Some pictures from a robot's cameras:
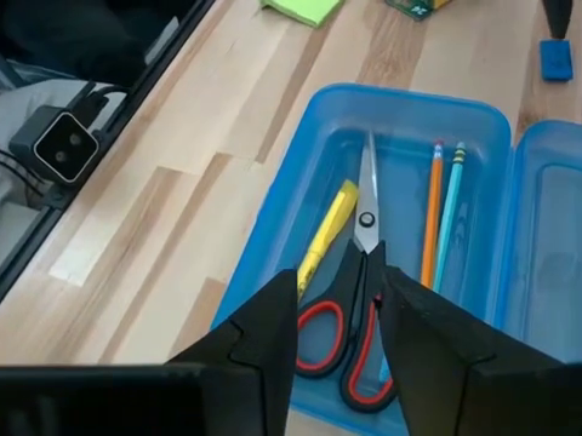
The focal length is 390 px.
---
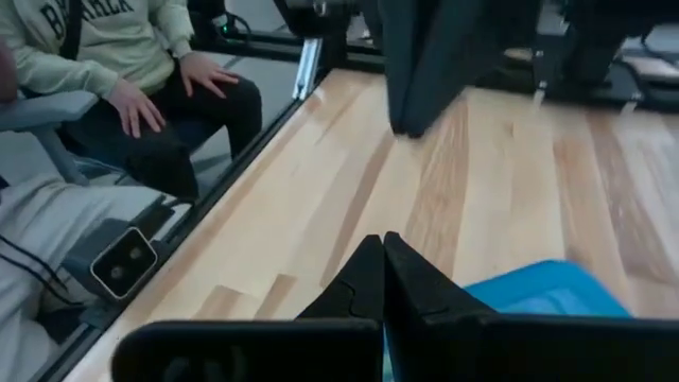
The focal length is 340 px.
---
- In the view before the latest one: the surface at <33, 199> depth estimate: 64.2 cm
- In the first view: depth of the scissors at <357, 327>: 23.3 cm
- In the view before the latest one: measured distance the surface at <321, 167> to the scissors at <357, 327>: 12.4 cm
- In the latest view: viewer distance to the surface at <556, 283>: 20.9 cm
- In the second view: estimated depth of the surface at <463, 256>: 29.2 cm
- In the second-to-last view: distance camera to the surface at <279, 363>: 6.9 cm
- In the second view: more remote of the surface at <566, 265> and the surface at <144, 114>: the surface at <144, 114>
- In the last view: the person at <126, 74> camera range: 96.8 cm
